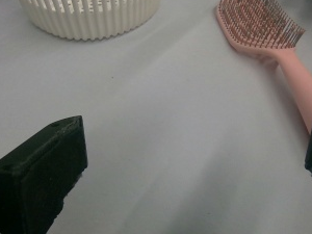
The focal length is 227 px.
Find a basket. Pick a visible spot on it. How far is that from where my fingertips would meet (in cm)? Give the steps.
Where the fingertips would meet: at (195, 124), depth ≈ 11.4 cm
Basket: at (86, 9), depth ≈ 19.2 cm
Forward = object depth − fingertip depth = 19.2 − 11.4 = 7.8 cm
Right of the fingertips ≈ -8.6 cm
Down from the fingertips ≈ -9.2 cm
Distance = √(forward² + right² + down²) = √(7.8² + (-8.6)² + (-9.2)²) = 14.8 cm
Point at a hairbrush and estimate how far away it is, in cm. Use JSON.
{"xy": [279, 52], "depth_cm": 21.2}
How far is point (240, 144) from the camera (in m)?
0.172
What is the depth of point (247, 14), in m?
0.267
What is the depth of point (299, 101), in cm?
18.4
